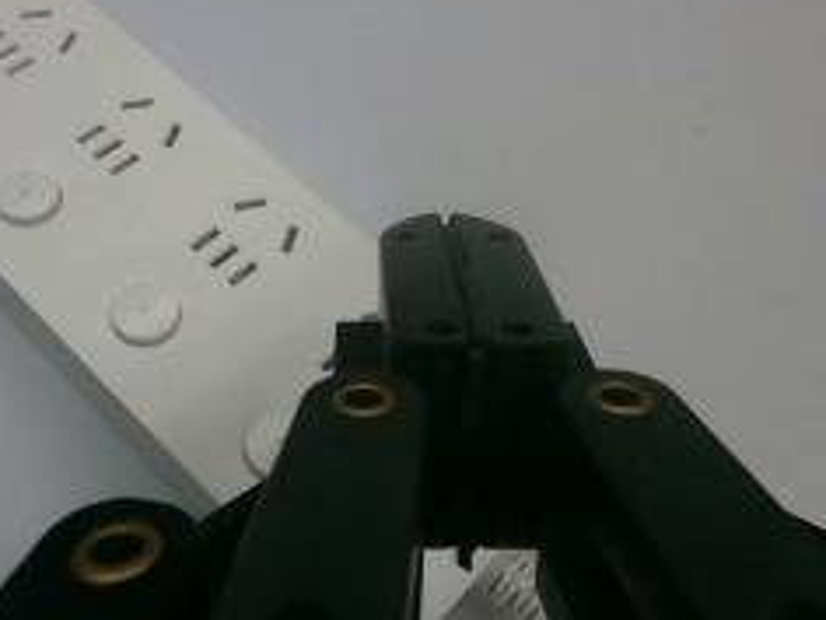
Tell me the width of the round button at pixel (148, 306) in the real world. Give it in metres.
around 0.014 m
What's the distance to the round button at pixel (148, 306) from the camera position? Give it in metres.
around 0.164 m
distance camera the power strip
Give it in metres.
around 0.170 m
